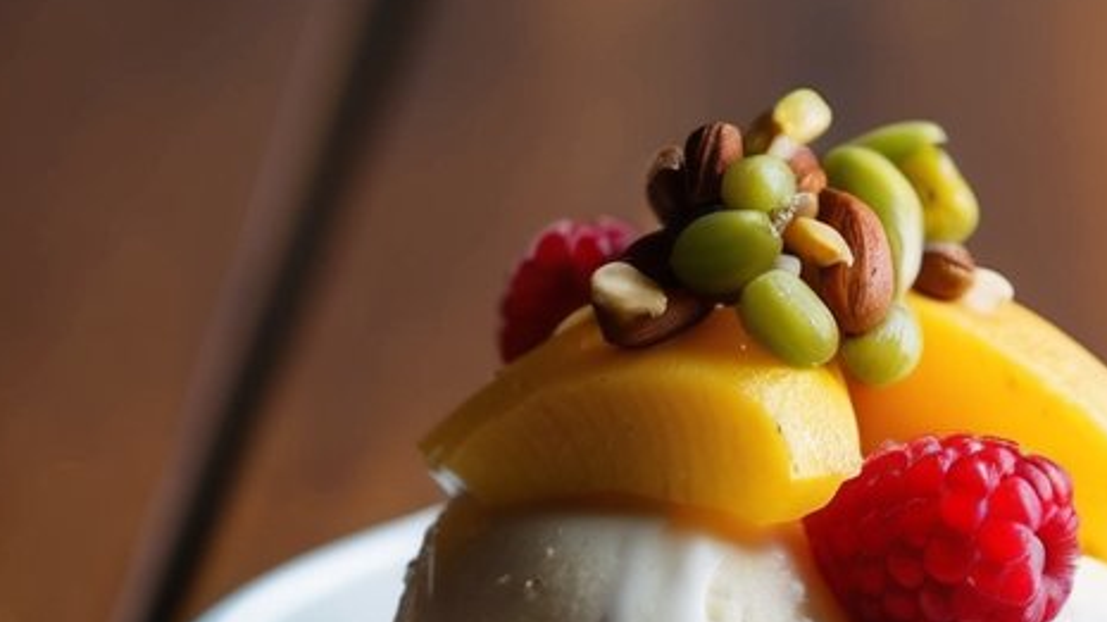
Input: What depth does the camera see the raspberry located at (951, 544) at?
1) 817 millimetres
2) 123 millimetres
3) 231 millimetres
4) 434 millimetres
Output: 4) 434 millimetres
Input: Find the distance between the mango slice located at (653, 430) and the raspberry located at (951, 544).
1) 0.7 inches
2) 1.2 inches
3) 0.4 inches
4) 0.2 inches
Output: 2) 1.2 inches
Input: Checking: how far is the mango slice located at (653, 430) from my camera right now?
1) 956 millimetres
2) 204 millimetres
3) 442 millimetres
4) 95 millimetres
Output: 3) 442 millimetres
